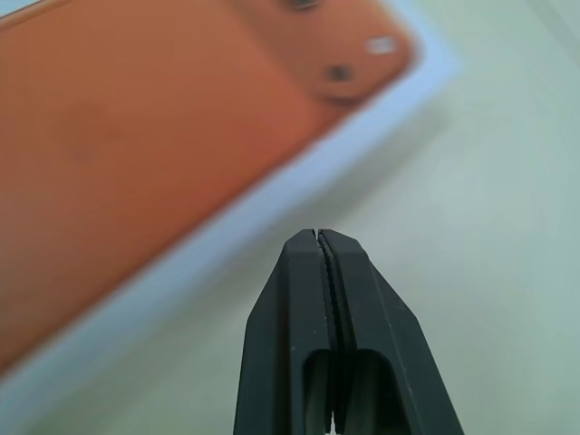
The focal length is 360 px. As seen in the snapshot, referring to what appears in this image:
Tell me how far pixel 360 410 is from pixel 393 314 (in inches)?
0.70

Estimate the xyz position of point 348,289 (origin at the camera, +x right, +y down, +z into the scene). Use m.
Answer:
(0.012, 0.014, 0.068)

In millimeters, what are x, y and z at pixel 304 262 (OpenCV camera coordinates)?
(4, 9, 75)

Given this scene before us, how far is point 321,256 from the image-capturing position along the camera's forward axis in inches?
3.13

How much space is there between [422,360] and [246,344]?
3.0 centimetres

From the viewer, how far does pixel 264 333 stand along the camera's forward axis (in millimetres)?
64

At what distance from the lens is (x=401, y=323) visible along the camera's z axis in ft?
0.21

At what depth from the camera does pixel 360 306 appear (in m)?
0.07

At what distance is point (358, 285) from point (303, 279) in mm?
11

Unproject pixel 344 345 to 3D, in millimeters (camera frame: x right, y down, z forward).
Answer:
(10, 22, 60)

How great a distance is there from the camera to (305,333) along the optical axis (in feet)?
0.20

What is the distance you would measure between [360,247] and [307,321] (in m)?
0.03

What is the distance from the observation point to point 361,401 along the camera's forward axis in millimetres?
61

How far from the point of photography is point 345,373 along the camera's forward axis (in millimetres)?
61

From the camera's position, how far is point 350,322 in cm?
6.2

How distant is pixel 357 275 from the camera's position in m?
0.07
